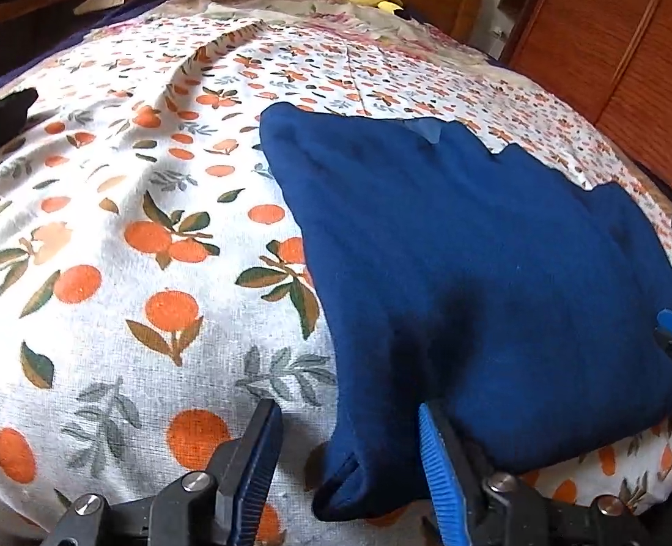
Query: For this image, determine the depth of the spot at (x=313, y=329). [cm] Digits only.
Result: 14.2
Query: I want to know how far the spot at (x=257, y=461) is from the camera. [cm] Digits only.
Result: 7.9
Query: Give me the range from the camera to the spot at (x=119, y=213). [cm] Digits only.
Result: 16.2
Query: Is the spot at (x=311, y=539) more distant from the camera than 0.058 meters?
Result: yes
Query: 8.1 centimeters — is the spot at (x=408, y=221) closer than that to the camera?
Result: no
